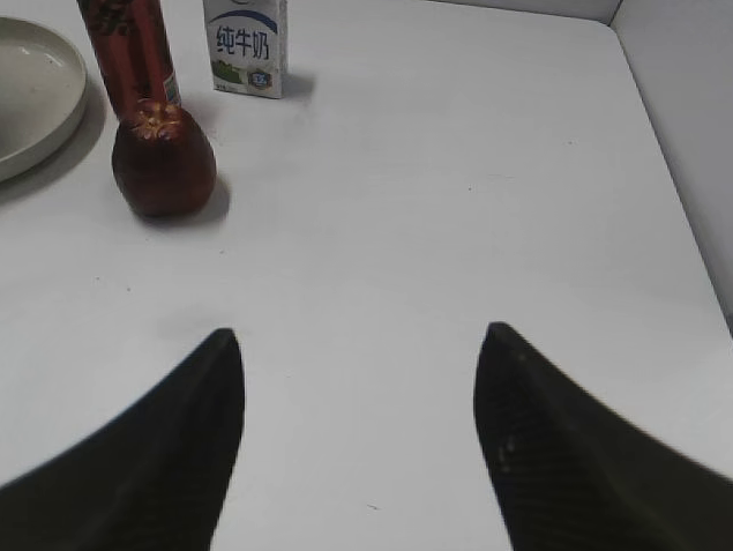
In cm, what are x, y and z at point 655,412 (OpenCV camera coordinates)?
(18.0, 8.5, 35.8)

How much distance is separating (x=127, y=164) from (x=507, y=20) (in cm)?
46.2

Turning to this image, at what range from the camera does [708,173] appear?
452 mm

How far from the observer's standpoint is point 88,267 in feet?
1.373

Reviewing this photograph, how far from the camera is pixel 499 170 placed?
48.8cm

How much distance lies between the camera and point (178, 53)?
0.582 meters

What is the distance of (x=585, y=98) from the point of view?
55.5 cm

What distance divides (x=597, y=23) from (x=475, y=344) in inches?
18.24

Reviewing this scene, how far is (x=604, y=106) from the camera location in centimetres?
54.7

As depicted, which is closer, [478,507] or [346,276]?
[478,507]

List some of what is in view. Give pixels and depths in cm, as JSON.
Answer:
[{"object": "plate", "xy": [31, 91], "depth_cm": 51.7}]

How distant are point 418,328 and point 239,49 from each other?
0.304 metres

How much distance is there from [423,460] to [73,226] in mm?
314

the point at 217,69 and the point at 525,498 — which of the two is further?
the point at 217,69

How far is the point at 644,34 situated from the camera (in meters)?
0.571

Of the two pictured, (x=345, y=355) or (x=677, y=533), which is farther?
(x=345, y=355)

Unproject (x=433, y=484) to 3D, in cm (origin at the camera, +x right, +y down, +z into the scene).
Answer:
(3.9, 12.0, 33.3)

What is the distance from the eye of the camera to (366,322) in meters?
0.394
